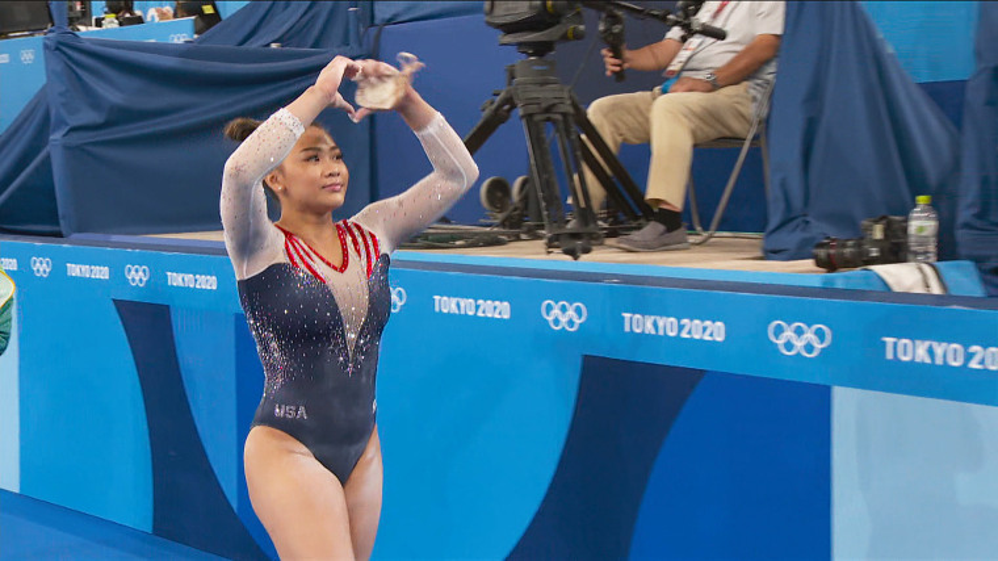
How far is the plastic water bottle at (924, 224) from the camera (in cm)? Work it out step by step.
Endpoints: (922, 194), (922, 263)
True size ≈ 21.4 cm
Apparent size = 263 - 194 = 69 px
Focal length ≈ 2330 px
Depth = focal length · true size / apparent size = 2330 · 21.4 / 69 = 722.6 cm
